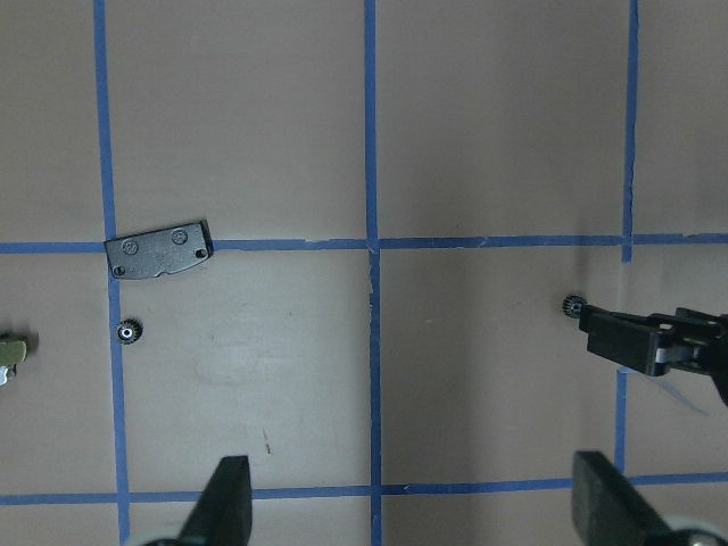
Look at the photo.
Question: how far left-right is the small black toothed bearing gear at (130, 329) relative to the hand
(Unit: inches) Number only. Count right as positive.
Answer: -9.1

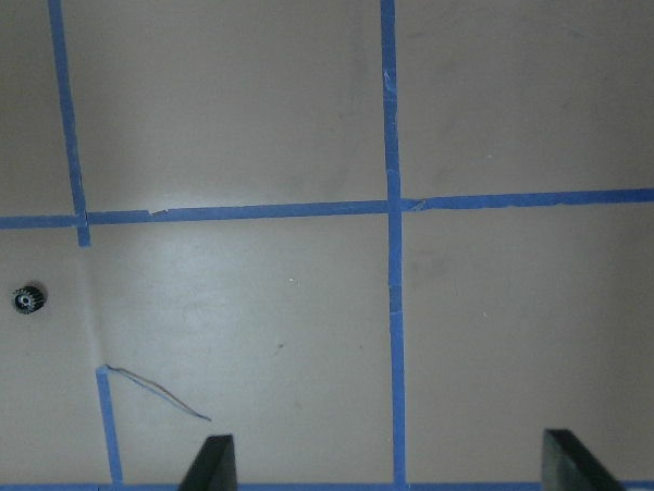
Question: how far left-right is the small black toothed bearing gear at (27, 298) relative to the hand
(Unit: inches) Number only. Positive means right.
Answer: -10.7

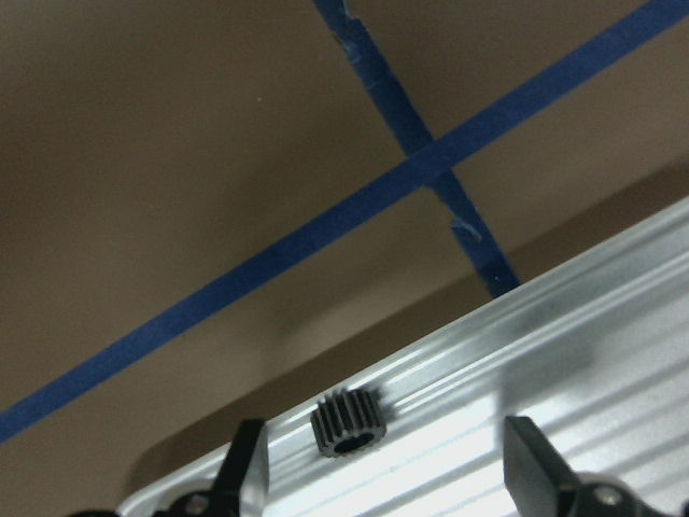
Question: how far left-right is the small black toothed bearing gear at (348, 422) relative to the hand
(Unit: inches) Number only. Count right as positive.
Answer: -0.4

